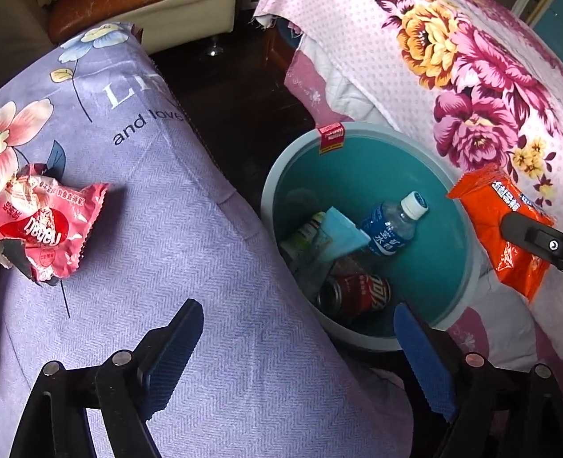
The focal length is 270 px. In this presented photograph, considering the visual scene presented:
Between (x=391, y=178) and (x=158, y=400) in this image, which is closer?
(x=158, y=400)

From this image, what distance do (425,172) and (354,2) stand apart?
0.961 feet

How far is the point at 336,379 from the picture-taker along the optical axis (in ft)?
0.45

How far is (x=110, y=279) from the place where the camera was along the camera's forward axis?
0.14 m

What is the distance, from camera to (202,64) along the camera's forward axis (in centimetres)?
92.6

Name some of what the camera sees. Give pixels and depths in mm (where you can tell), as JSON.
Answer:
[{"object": "blue-labelled bottle", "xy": [389, 228], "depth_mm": 317}, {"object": "light-blue snack packet", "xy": [340, 228]}, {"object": "pink flowered cloth", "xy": [482, 77], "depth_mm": 225}, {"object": "red can", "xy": [358, 295], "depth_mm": 342}, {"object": "purple flowered tablecloth", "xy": [216, 388], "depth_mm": 125}, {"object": "teal bin", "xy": [287, 166], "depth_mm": 250}]

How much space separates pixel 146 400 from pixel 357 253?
0.36 metres

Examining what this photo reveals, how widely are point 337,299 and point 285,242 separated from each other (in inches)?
4.58

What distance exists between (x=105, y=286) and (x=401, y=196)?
33.5 cm

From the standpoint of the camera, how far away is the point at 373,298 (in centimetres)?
34.7

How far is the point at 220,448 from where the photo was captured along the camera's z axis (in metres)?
0.11

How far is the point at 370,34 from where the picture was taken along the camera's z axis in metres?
0.32

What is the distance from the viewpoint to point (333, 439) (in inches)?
4.71

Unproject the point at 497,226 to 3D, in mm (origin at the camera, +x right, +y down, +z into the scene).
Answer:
(128, -2, 125)

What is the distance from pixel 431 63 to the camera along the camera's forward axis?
10.62 inches

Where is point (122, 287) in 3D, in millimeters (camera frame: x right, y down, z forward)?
(-93, 34, 138)

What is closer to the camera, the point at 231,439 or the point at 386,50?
the point at 231,439

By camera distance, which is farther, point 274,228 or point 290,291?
point 274,228
